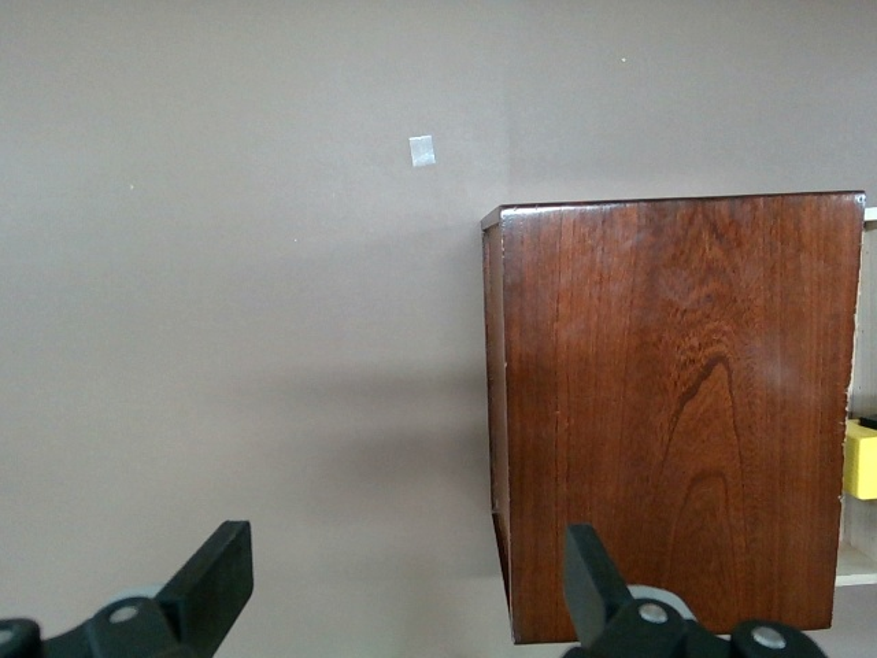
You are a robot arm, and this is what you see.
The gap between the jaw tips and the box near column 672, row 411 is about 29.0 cm.
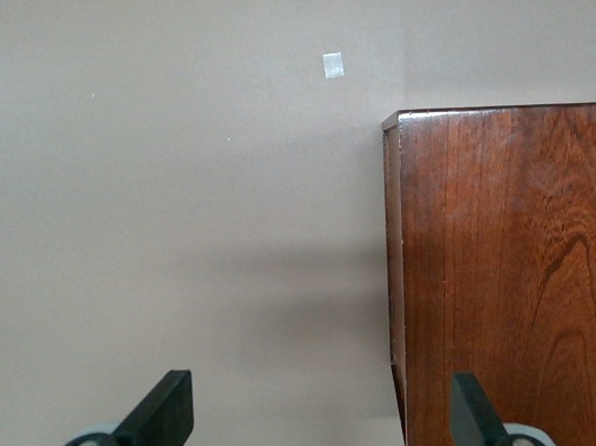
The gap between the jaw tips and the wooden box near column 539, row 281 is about 29.1 cm.
